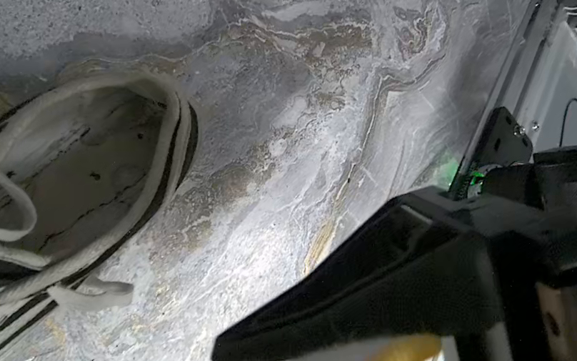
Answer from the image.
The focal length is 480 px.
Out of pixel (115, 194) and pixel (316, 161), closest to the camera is pixel (115, 194).
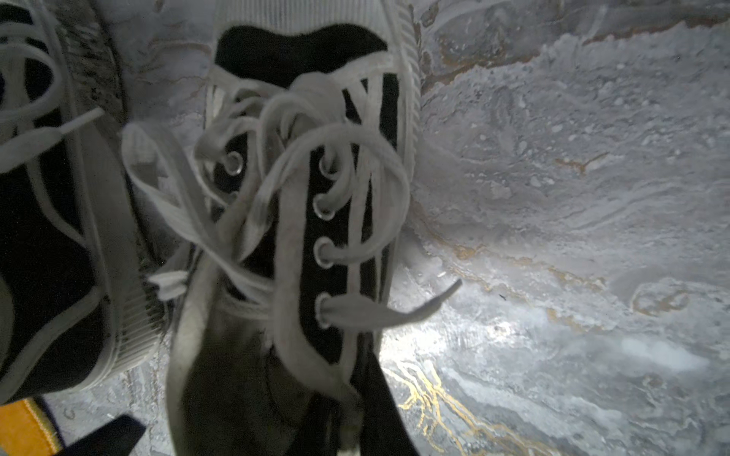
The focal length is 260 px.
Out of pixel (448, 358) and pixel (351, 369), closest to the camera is pixel (351, 369).
